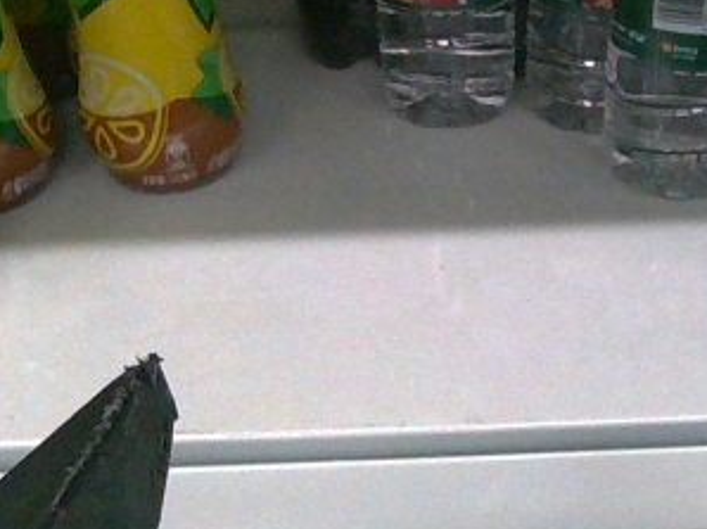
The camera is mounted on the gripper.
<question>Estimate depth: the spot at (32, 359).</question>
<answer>I'd estimate 33.0 centimetres.</answer>
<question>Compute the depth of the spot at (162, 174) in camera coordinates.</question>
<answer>I'd say 39.8 centimetres.</answer>
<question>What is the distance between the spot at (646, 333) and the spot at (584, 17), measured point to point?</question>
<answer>Estimated: 15.5 centimetres.</answer>
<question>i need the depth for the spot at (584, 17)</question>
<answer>About 40.0 centimetres.</answer>
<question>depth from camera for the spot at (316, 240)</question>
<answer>The spot at (316, 240) sits about 37.6 centimetres away.</answer>
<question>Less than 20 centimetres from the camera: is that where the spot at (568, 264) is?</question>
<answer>no</answer>
